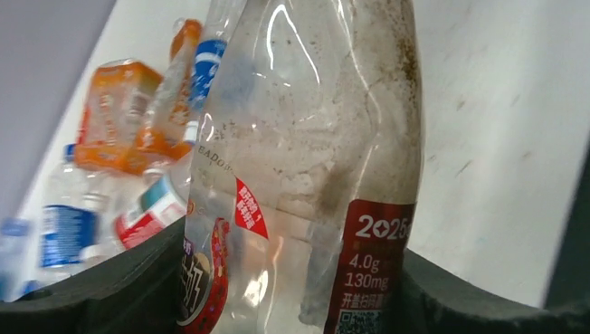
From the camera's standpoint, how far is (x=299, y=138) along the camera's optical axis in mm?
83

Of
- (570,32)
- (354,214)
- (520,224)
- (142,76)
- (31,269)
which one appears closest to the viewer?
(354,214)

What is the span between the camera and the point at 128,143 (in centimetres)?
46.8

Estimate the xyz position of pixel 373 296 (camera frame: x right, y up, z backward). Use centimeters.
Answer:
(1.6, -2.6, -7.9)

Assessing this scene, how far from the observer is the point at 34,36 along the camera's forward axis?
1.938ft

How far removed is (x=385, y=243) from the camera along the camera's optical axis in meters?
0.079

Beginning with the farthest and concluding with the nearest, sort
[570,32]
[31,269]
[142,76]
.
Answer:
[31,269] > [142,76] > [570,32]

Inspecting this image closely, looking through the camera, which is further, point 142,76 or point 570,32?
point 142,76

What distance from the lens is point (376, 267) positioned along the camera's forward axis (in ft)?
0.258

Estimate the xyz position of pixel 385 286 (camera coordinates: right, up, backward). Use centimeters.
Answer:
(1.9, -2.5, -8.0)

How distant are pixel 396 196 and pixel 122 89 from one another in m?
0.478

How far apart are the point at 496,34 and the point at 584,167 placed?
13.7 cm

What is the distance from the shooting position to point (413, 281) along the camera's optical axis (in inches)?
3.26

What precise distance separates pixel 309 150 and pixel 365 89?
0.017 meters

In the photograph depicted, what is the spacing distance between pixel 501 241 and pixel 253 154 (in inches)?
11.03

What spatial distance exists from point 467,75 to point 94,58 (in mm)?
583

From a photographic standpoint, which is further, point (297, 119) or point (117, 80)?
point (117, 80)

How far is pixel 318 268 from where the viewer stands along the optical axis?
0.258 feet

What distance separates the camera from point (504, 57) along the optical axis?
342 millimetres

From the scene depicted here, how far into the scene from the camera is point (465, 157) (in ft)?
1.091

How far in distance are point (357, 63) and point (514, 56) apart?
1.047ft

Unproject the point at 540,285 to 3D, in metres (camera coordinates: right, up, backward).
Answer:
(0.179, -0.086, -0.281)
